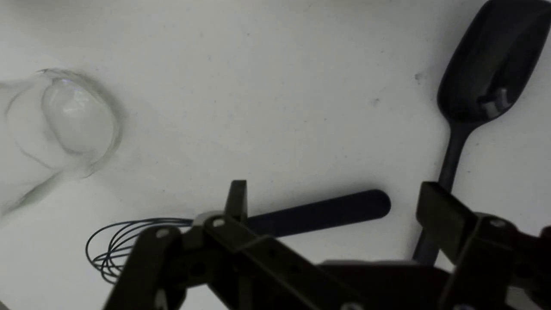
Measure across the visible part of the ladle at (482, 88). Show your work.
Physical size ~ 4.9 cm
Edge pixels: (446, 70), (513, 104)
Apparent size = sqrt((513 - 446)**2 + (104 - 70)**2) = 75 px
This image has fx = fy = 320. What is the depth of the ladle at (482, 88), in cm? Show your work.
Distance = focal length * physical size / apparent size = 320 * 4.9 / 75 = 20.9 cm
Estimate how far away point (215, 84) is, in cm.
25.1
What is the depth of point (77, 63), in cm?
25.7
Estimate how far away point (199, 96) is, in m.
0.26
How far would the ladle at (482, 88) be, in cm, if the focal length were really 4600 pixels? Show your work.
Distance = focal length * physical size / apparent size = 4600 * 4.9 / 75 = 300.5 cm
